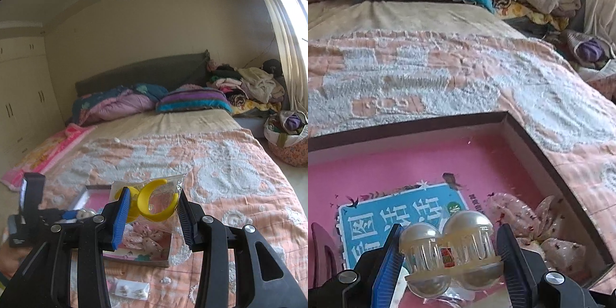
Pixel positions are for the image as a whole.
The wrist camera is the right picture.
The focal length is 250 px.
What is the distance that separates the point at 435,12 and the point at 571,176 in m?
0.767

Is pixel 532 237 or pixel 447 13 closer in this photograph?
pixel 532 237

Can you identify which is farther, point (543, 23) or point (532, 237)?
point (543, 23)

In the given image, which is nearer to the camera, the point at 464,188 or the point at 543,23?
the point at 464,188

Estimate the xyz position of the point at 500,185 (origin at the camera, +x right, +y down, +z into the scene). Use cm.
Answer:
(4.3, 3.4, 27.0)

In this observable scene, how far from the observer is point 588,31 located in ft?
4.633

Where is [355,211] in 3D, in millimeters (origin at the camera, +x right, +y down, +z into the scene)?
(-101, 54, 214)

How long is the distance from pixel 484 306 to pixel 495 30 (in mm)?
777

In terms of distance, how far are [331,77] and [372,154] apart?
0.208 meters

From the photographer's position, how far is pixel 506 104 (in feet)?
1.303

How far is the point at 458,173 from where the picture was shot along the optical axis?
27.1cm

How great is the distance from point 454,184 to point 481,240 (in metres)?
0.154

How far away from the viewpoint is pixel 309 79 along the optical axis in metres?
0.353

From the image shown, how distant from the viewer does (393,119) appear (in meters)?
0.320

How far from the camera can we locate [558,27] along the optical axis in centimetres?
149.7

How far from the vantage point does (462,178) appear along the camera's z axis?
26.6cm

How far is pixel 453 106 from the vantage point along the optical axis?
0.368 meters

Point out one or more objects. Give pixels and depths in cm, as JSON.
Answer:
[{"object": "shallow pink-lined box", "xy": [386, 145], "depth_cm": 26.7}, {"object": "pearly two-domed plastic hair clip", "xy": [450, 255], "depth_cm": 10.0}]
